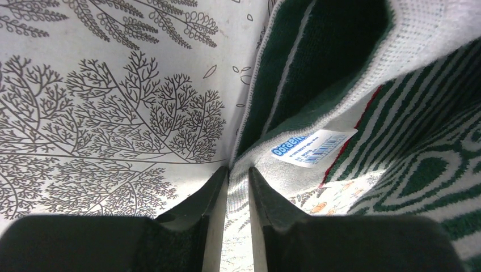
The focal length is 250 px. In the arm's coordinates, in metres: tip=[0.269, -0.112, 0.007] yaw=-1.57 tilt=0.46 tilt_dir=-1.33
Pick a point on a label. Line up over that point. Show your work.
Label: pixel (303, 151)
Going straight down, the gripper lands at: (237, 170)
Gap right in the image ~ 0.034 m
Gap up in the image ~ 0.016 m
Image right, in the arm's axes = (cos(yaw), sin(yaw)) = (cos(-1.57), sin(-1.57)) = (0.001, -1.000)
Image up, in the arm's axes = (-sin(yaw), cos(yaw)) = (1.000, 0.001)
Move = gap right * image right + gap up * image up = 0.034 * (0.001, -1.000) + 0.016 * (1.000, 0.001) = (0.016, -0.034) m
New position = tip + move = (0.269, -0.112) + (0.016, -0.034) = (0.285, -0.146) m
Length of the move = sqrt(0.016**2 + (-0.034)**2) = 0.038 m
Lined up to begin with (within 0.02 m)? 0.038 >= 0.02, so no
